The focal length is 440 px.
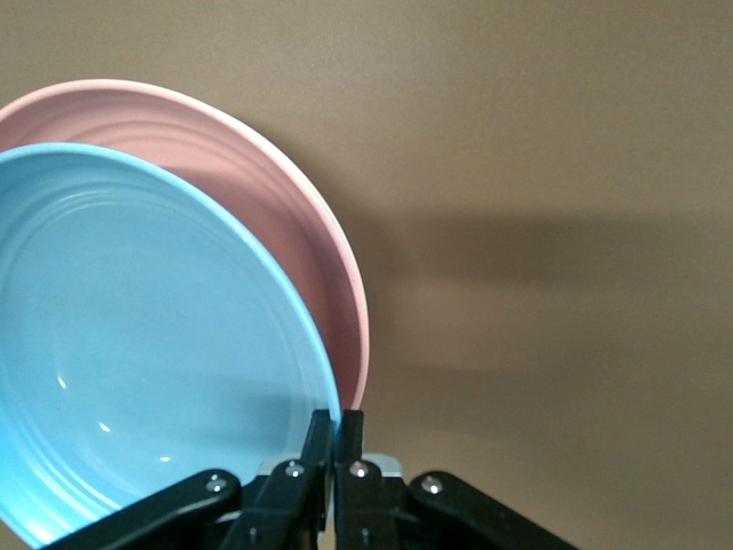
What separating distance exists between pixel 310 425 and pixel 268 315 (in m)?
0.041

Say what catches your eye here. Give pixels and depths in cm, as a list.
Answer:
- pink plate (286,218): 19.1 cm

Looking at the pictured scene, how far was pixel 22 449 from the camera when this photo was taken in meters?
0.180

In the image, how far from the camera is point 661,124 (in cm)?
17.6

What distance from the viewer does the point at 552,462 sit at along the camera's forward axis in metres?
0.224

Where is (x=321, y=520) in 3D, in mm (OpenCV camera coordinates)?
(-14, 71, 128)

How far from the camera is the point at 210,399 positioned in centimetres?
17.1

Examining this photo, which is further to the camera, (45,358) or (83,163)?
(45,358)

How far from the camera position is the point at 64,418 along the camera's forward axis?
0.180 metres

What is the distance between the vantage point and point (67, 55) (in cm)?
19.3

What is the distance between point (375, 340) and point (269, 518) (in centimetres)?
12.8

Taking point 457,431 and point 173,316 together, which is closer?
point 173,316

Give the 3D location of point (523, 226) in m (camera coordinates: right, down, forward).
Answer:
(0.067, -0.022, 0.193)

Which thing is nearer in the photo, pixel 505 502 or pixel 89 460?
pixel 89 460

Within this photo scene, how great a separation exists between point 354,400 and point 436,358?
4.7 centimetres

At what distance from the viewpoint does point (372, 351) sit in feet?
0.712

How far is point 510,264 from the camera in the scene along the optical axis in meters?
0.198

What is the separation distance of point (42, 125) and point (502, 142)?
7.60 inches
